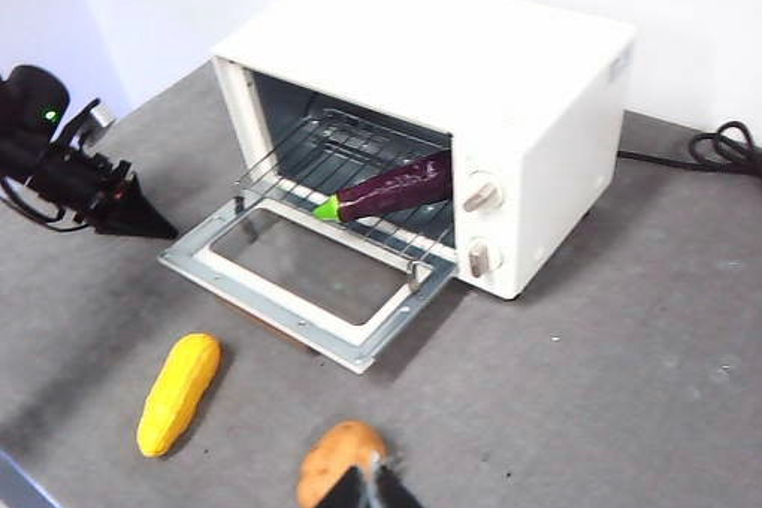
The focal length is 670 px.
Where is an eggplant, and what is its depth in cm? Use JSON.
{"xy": [392, 189], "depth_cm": 65.1}
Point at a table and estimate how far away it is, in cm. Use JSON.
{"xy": [658, 369], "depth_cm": 62.1}
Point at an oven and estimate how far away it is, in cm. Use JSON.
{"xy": [508, 102], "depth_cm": 55.7}
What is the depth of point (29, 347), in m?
0.738
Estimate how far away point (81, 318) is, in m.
0.755
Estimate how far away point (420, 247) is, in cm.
69.5
